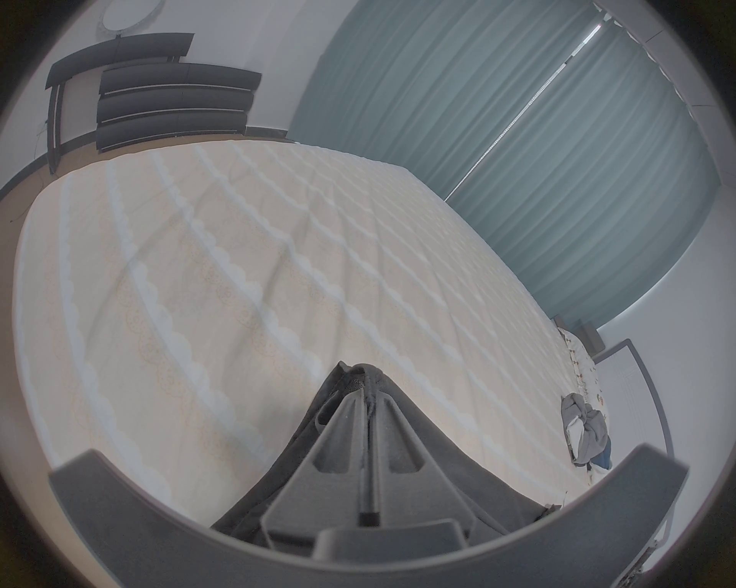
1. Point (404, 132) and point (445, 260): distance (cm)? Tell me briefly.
About 137.0 centimeters.
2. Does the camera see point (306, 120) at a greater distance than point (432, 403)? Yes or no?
yes
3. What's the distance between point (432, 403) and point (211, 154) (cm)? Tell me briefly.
Best guess: 51.3 centimeters.
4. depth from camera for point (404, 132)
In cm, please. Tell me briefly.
Somewhere near 122.0 centimeters.
